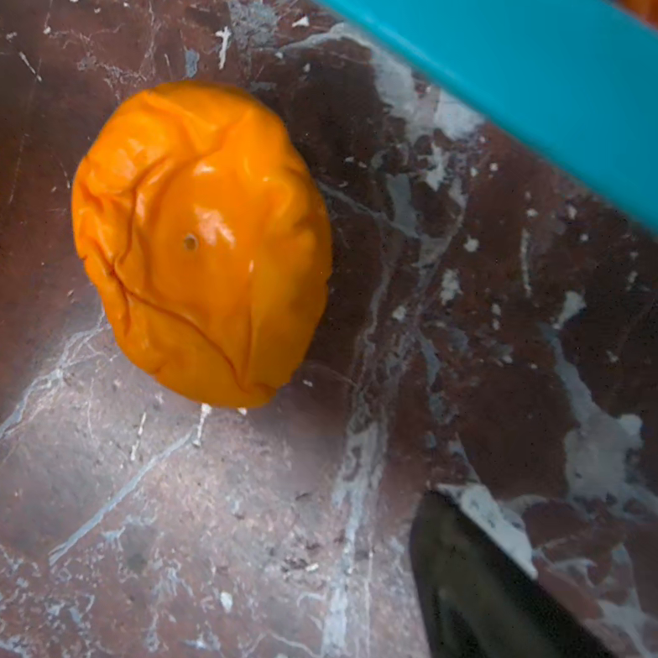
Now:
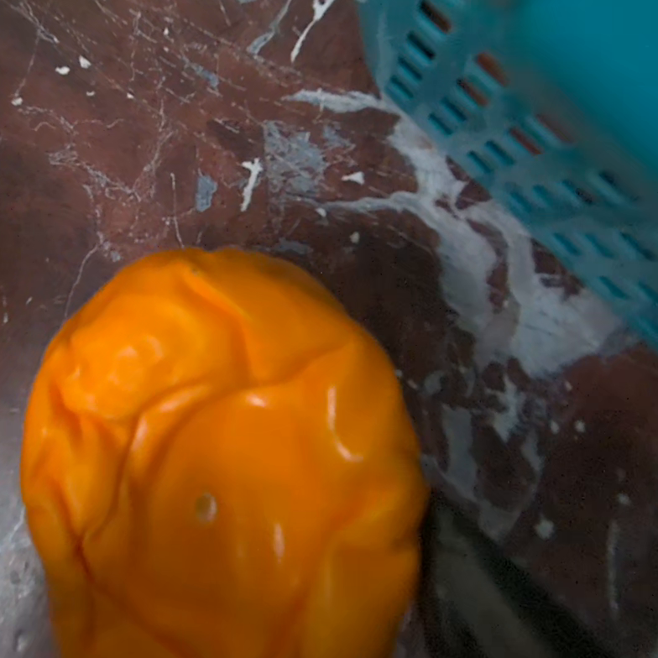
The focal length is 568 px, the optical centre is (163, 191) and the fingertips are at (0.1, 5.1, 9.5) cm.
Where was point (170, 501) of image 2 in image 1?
[166, 242]
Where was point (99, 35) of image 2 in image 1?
out of view
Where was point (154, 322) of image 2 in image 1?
[131, 129]
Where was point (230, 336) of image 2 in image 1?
[177, 126]
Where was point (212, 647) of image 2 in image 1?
[200, 312]
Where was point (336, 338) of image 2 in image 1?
[240, 112]
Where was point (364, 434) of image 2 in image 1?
[265, 164]
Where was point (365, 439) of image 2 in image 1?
[266, 167]
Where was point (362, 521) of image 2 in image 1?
[275, 218]
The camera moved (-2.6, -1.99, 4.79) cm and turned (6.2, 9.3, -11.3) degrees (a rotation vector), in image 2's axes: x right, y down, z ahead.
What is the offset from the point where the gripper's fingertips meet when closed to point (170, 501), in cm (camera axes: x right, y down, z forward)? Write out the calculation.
Same point in image 1: (166, 242)
Lens distortion: small
Corrected for the turn = (166, 242) rotated by (-6.2, -9.3, 11.3) degrees = (56, 296)
Parallax in y = 296 - 501 = -205 px
Pixels from centre = 296 - 191 = 105 px
Depth = (focal length * move down - pixels from centre * move ahead) / parallax = (568 * (-1.99) - 105 * 4.79) / (-205) = (-1130.32 - 502.95) / (-205) = -1633.27 / (-205) = 8.0 cm
Right of the camera ≈ 0.1 cm
Down from the camera ≈ 4.1 cm
Offset = (right, down, depth) - fingertips = (0.1, 4.1, 8.0) - (0.1, 5.1, 9.5) = (0.0, -1.0, -1.5) cm
Between the fingers? maybe
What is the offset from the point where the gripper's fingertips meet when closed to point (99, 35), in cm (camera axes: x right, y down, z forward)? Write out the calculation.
Same point in image 1: out of view, so can't triangulate
Depth by eye ≈ 15.4 cm
Right of the camera ≈ -1.7 cm
Down from the camera ≈ -3.9 cm
Offset = (right, down, depth) - fingertips = (-1.7, -3.9, 15.4) - (0.1, 5.1, 9.5) = (-1.8, -9.0, 5.9) cm
Between the fingers? no
